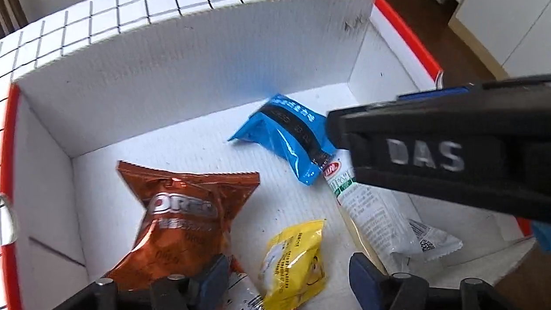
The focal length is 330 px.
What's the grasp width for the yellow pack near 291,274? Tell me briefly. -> I'd put it at 0.039 m.
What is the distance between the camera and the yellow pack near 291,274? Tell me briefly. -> Its depth is about 0.181 m.
